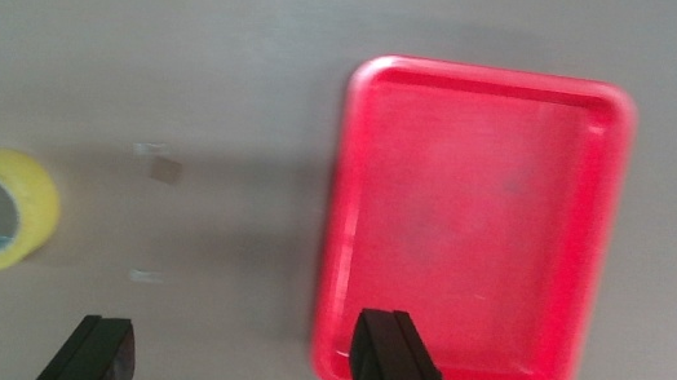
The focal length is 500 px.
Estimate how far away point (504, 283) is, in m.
0.511
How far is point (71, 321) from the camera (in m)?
0.515
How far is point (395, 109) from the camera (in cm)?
47.9
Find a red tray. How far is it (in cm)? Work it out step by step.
Pixel: (479, 175)
Edges: (331, 214), (600, 255)
Size in pixels = √((600 − 331)² + (255 − 214)²) = 272 px
Physical size ≈ 26.6 cm
Depth = focal length × physical size / size in pixels = 500 × 26.6 / 272 = 48.9 cm
